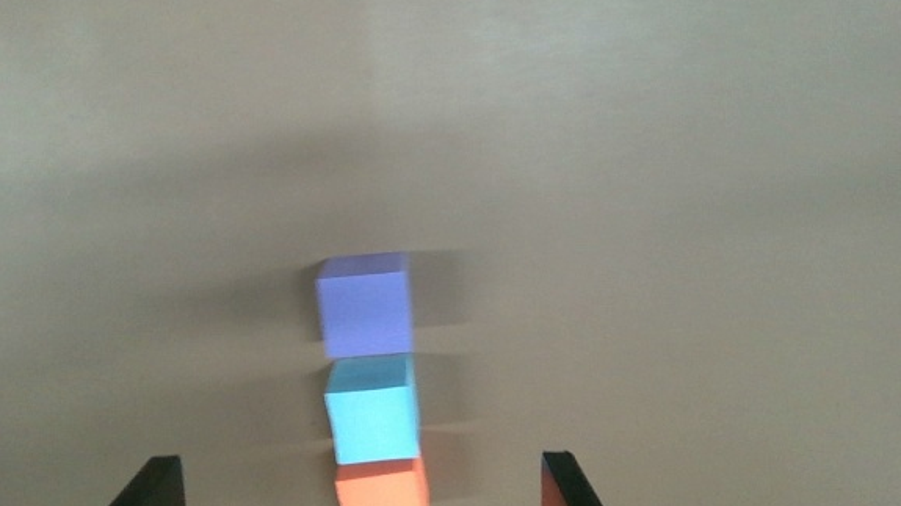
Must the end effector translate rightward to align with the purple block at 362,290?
nope
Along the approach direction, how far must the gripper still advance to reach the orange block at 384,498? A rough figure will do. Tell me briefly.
284 mm or so.
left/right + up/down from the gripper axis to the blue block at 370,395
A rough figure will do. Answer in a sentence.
You'd move 11 mm left and 87 mm down.
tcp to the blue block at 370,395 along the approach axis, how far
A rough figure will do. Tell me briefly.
Still 280 mm.
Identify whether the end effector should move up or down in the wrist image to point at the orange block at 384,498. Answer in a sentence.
The gripper should go down.
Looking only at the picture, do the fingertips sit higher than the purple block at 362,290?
Nope.
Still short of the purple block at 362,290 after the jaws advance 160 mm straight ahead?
yep
